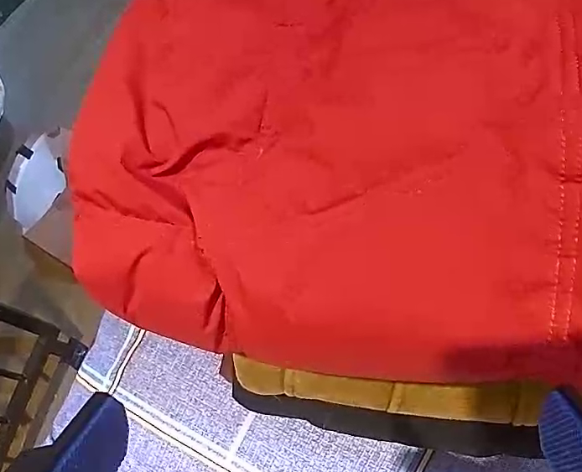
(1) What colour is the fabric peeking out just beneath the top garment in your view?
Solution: It is mustard yellow.
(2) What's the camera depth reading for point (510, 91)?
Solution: 7.1 inches
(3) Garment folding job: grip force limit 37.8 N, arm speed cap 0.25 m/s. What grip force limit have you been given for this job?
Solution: 37.8 N
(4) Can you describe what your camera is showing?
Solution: I see a red padded garment lying on top of mustard and dark folded fabric, on a grey-blue checked cloth, with the dark tips of my gripper at the bottom corners.
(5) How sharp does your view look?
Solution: It is a little soft, but the main folds and stitching are still visible.
